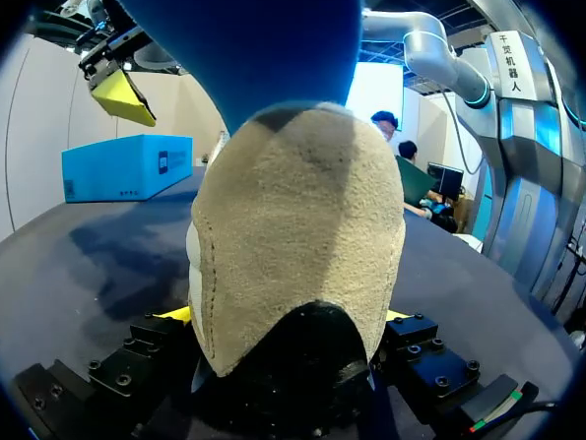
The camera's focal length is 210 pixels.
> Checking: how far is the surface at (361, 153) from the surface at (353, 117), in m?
0.01 m.
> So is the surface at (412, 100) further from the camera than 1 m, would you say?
Yes.
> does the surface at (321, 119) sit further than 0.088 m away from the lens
No.
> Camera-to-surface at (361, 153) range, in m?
0.06 m.
